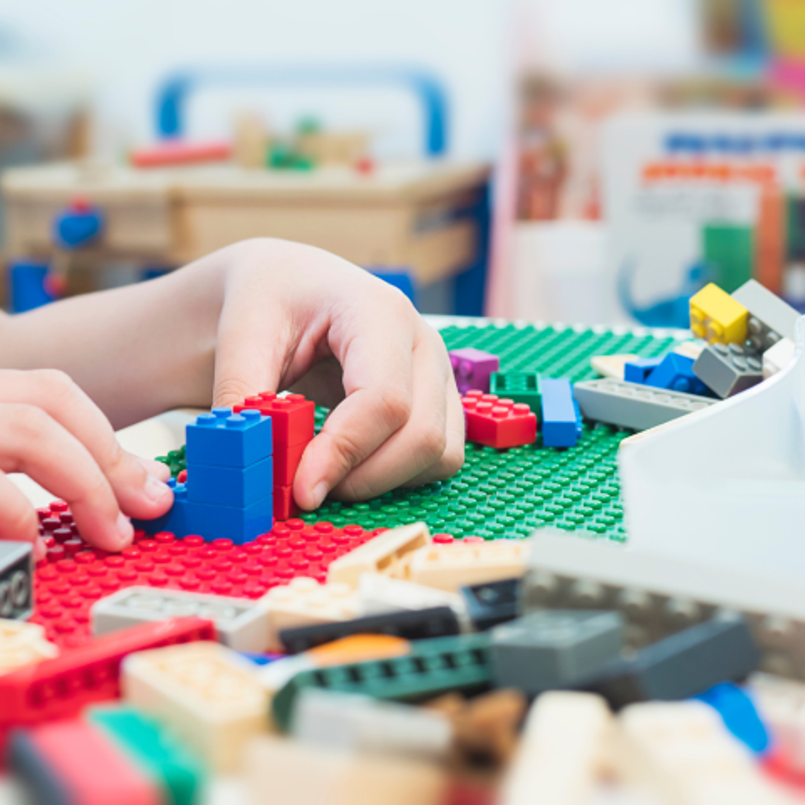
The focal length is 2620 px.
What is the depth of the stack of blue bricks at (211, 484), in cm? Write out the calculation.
Edge pixels: (133, 522), (272, 522)
Real size ≈ 3.5 cm
Size in pixels = 272 - 133 = 139 px
Distance from the camera = focal length × real size / size in pixels = 2620 × 3.5 / 139 = 66.0 cm
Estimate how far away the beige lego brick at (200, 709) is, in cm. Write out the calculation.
Edge pixels: (125, 658), (243, 752)
Real size ≈ 3.2 cm
Size in pixels = √((243 - 125)² + (752 - 658)²) = 151 px
Distance from the camera = focal length × real size / size in pixels = 2620 × 3.2 / 151 = 55.5 cm
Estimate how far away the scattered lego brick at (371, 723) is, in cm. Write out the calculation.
Edge pixels: (292, 712), (452, 736)
Real size ≈ 2.9 cm
Size in pixels = √((452 - 292)² + (736 - 712)²) = 162 px
Distance from the camera = focal length × real size / size in pixels = 2620 × 2.9 / 162 = 46.9 cm
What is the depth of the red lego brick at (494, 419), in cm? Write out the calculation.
Edge pixels: (463, 412), (536, 431)
Real size ≈ 2.2 cm
Size in pixels = √((536 - 463)² + (431 - 412)²) = 75 px
Distance from the camera = focal length × real size / size in pixels = 2620 × 2.2 / 75 = 76.9 cm
